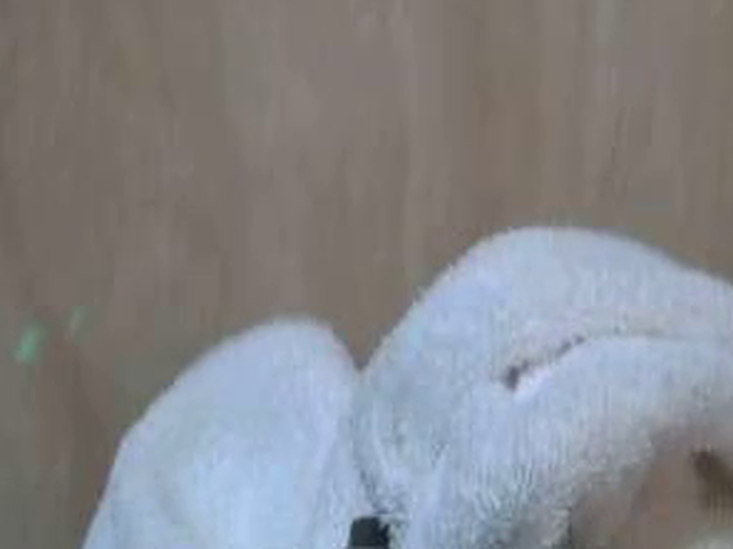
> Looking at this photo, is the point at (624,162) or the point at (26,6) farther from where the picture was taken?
the point at (624,162)
